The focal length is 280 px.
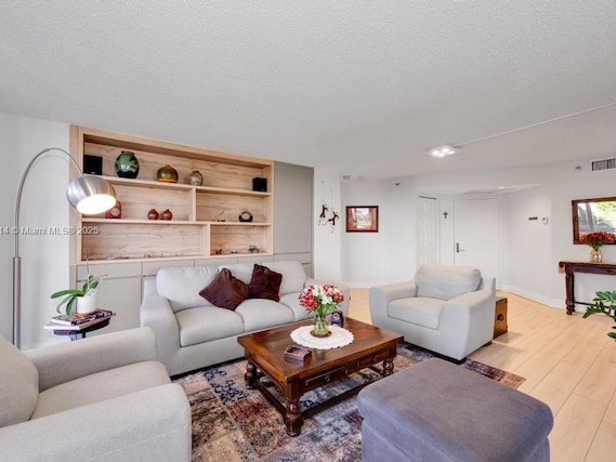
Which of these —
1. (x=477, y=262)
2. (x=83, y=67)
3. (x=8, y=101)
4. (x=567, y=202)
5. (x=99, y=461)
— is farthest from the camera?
(x=477, y=262)

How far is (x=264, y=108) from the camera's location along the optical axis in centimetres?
238

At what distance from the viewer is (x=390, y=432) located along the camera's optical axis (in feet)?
4.06

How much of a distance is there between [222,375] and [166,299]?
3.14 feet

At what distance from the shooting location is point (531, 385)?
7.27ft

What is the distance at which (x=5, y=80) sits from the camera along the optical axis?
1946 mm

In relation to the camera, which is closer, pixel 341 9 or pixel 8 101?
pixel 341 9

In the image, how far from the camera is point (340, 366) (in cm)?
187

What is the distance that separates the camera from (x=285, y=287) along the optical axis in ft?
11.7

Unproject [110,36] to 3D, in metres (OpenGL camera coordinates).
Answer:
(-1.08, 1.06, -1.50)

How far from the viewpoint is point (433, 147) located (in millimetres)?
3515

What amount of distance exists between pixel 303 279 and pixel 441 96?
2564 millimetres

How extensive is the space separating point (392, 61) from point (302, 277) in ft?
8.87

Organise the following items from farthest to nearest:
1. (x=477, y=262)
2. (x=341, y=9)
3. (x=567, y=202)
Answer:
(x=477, y=262)
(x=567, y=202)
(x=341, y=9)

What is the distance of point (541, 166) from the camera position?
15.1 ft

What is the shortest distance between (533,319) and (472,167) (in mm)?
2454

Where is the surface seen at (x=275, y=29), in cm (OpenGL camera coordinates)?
(-17, 106, -145)

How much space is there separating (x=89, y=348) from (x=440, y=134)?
3523 mm

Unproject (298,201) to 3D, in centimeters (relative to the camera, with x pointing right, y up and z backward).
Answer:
(-16, 46, -437)

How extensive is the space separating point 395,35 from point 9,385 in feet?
7.65

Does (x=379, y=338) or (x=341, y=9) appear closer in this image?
(x=341, y=9)

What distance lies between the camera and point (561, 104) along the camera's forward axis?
2.33m
